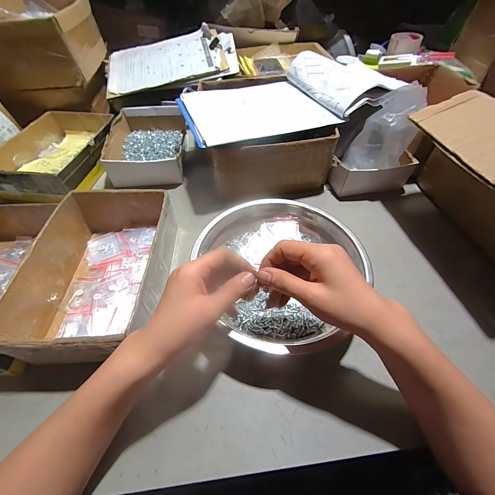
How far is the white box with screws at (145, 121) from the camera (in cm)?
58.9
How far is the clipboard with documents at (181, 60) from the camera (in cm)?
67.3
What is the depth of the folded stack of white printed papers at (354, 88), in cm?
52.7
